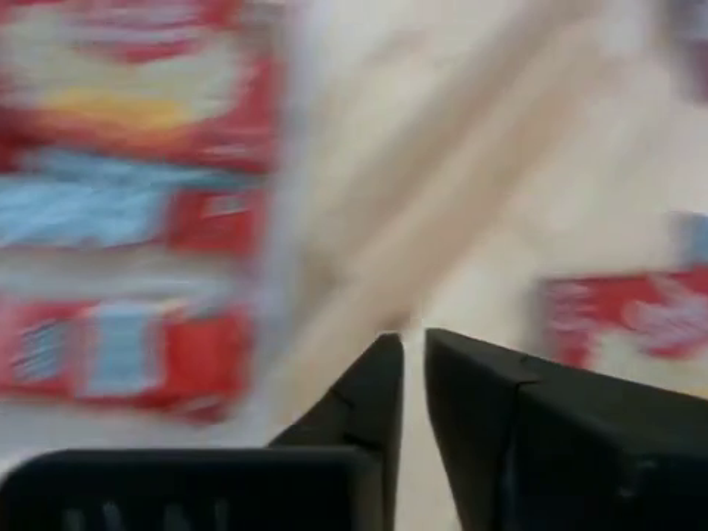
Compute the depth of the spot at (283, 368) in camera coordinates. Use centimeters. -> 25.0 centimeters
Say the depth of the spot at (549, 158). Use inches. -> 12.3 inches
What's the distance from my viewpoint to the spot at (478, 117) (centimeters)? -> 30.8 centimeters
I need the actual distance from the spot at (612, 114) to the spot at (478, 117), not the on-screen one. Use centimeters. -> 10.5 centimeters
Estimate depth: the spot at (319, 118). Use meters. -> 0.285 meters
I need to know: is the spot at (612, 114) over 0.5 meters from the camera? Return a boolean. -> False
